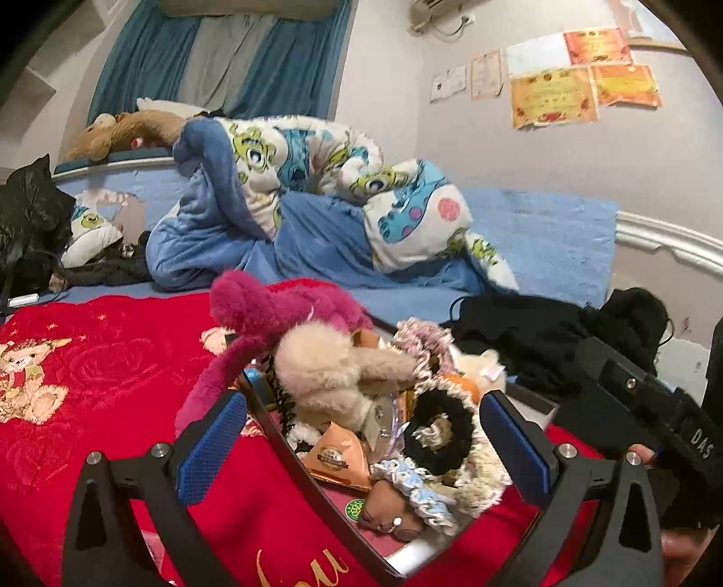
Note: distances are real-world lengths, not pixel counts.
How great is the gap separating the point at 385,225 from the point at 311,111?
1.18 meters

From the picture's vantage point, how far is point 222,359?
8.29 inches

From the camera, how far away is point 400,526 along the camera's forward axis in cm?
11.8

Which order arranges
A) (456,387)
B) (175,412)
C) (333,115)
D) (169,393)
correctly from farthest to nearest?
(333,115), (169,393), (175,412), (456,387)

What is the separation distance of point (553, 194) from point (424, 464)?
915mm

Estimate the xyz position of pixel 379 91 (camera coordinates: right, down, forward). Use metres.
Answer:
(0.090, -1.138, 1.116)

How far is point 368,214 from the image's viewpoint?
0.85 m

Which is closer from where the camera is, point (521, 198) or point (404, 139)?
point (521, 198)

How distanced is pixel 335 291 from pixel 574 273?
77.6 centimetres

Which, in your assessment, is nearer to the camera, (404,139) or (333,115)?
(333,115)

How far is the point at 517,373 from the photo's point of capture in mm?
336

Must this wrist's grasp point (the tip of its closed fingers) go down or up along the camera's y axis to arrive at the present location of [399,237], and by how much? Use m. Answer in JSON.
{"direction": "up", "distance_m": 0.248}

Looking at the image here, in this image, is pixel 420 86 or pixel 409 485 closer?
pixel 409 485

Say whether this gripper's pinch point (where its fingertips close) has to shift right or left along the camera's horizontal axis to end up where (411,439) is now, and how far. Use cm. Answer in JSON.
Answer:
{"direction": "right", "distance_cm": 3.0}

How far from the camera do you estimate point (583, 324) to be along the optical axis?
342 mm

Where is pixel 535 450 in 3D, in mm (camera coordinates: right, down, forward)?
(52, 42, 63)

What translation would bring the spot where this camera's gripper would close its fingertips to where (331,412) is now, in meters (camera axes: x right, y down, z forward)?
(-0.020, 0.033, 0.041)

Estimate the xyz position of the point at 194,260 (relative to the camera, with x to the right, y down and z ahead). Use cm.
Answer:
(-44.3, -12.9, 62.8)

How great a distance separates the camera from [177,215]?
672 mm

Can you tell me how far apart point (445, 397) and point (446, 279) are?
76.0cm

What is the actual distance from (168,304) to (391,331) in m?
0.45

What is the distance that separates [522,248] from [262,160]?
87.3 centimetres

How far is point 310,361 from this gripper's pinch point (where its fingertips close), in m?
0.04

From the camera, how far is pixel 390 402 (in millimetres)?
185

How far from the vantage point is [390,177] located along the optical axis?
2.866 feet

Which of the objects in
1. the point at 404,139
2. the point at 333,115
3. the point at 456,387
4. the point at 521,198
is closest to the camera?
the point at 456,387

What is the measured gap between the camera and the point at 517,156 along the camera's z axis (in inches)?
30.75
